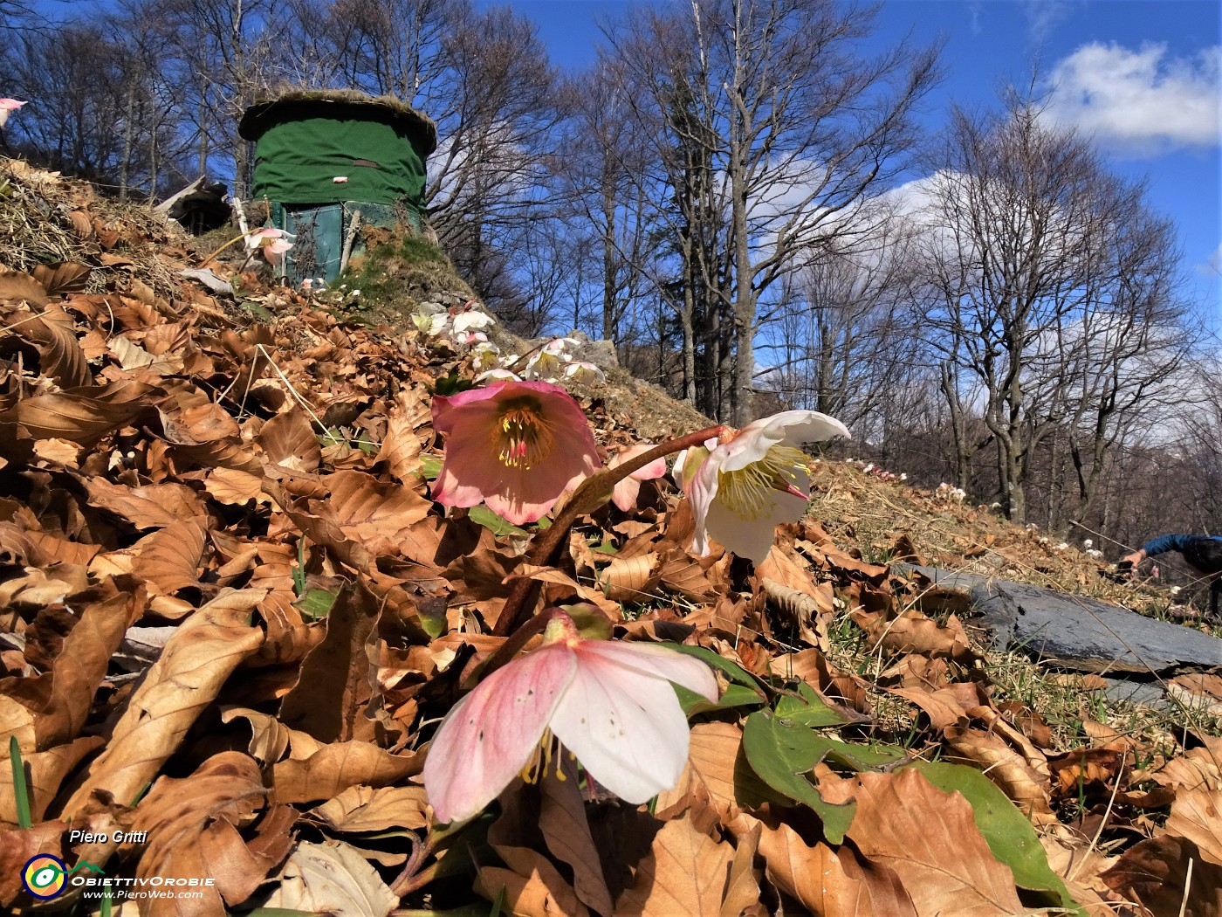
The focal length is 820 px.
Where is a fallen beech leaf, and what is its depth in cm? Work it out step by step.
Location: (174, 694)
Edges: (71, 815), (254, 589)
Apparent size = √((254 - 71)² + (815 - 589)²) = 291 px
True size ≈ 6.5 cm
Depth = focal length × true size / apparent size = 820 × 6.5 / 291 = 18.3 cm
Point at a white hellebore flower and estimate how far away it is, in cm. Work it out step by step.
Location: (754, 480)
Edges: (692, 548), (818, 412)
Apparent size = √((818 - 692)² + (548 - 412)²) = 185 px
True size ≈ 5.5 cm
Depth = focal length × true size / apparent size = 820 × 5.5 / 185 = 24.4 cm
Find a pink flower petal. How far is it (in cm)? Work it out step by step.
Location: (495, 731)
Edges: (433, 810), (564, 644)
Apparent size = √((564 - 433)² + (810 - 644)²) = 211 px
True size ≈ 3.9 cm
Depth = focal length × true size / apparent size = 820 × 3.9 / 211 = 15.2 cm
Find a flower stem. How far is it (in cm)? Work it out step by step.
Location: (578, 507)
Edges: (492, 630), (720, 424)
Apparent size = √((720 - 492)² + (630 - 424)²) = 307 px
True size ≈ 8.3 cm
Depth = focal length × true size / apparent size = 820 × 8.3 / 307 = 22.2 cm
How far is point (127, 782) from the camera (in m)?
0.17
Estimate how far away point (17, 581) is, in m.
0.21
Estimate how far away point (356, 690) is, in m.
0.20
